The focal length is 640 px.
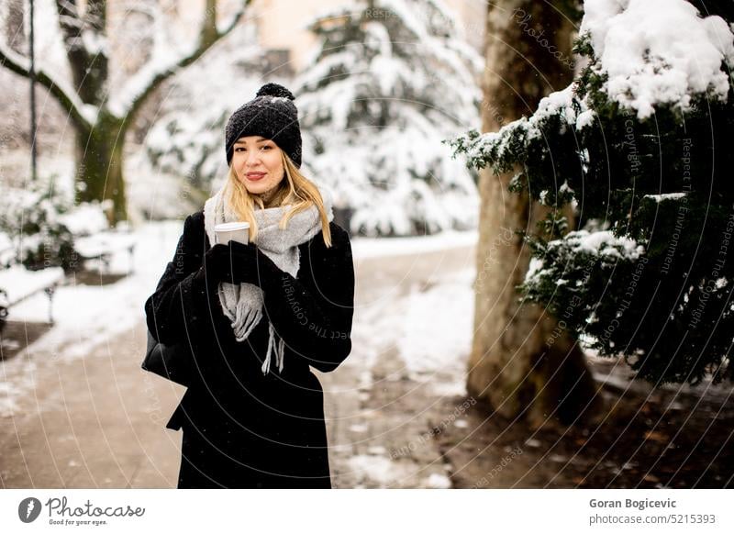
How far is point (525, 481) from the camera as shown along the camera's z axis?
2688mm

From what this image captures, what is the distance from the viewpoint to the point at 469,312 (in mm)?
5730

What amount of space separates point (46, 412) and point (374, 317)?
314 centimetres

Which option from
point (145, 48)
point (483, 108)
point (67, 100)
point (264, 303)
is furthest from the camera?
point (145, 48)

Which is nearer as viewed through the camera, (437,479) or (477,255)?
(437,479)

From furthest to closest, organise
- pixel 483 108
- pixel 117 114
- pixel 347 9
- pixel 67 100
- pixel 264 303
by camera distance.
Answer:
1. pixel 347 9
2. pixel 117 114
3. pixel 67 100
4. pixel 483 108
5. pixel 264 303

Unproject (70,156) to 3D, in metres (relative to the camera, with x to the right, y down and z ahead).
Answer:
(-3.21, -1.20, 6.95)

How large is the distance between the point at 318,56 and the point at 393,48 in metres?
0.92

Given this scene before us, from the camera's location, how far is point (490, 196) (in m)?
3.25

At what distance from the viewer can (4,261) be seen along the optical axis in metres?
3.80

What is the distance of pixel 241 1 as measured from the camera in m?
4.92

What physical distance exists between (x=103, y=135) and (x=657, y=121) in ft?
13.5

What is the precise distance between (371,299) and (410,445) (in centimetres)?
294

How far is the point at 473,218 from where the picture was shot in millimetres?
8984

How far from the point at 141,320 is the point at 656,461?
3.59 metres

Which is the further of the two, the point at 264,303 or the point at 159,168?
the point at 159,168

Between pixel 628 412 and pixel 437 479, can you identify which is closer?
pixel 437 479

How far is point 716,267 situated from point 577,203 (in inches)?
17.6

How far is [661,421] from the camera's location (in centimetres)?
313

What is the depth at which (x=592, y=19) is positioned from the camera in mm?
1735

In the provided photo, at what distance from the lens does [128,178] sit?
9.55m

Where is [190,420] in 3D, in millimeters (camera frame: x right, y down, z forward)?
(-468, 407, 1702)

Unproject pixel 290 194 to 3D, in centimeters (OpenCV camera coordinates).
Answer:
(-20, -19, 171)
